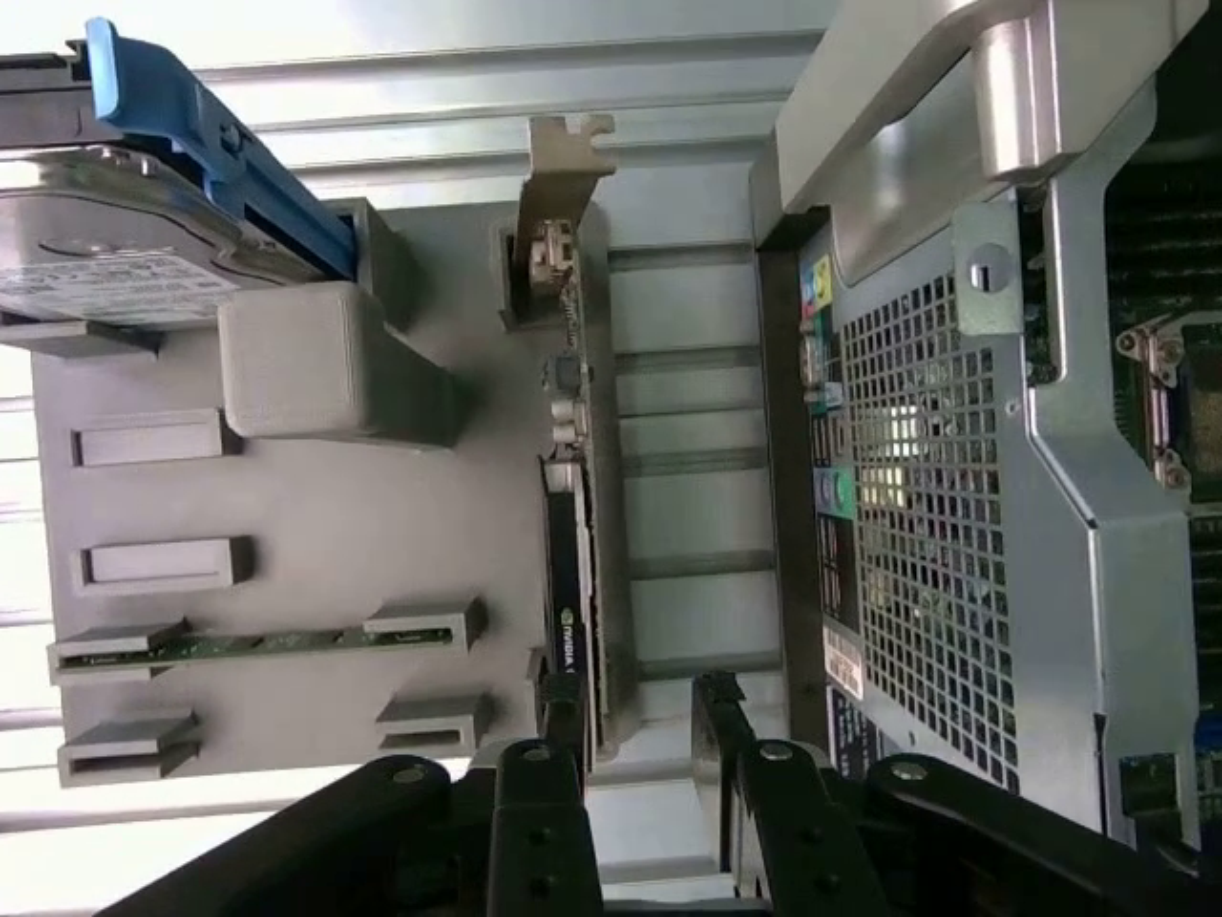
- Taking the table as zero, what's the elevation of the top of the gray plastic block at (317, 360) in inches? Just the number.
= 6
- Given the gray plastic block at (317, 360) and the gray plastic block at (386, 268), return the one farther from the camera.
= gray plastic block at (386, 268)
